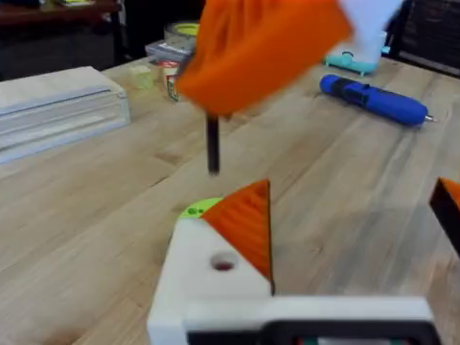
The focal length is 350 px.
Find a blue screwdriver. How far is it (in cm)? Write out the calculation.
Position in the image: (389, 104)
Edges: (322, 78), (433, 121)
Apparent span = √((433 - 322)² + (121 - 78)²) = 119 px
Real span ≈ 22.1 cm
Distance from the camera = focal length · real span / apparent span = 350 · 22.1 / 119 = 65.0 cm
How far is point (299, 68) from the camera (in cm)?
9.1
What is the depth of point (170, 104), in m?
0.585
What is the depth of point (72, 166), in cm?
43.1
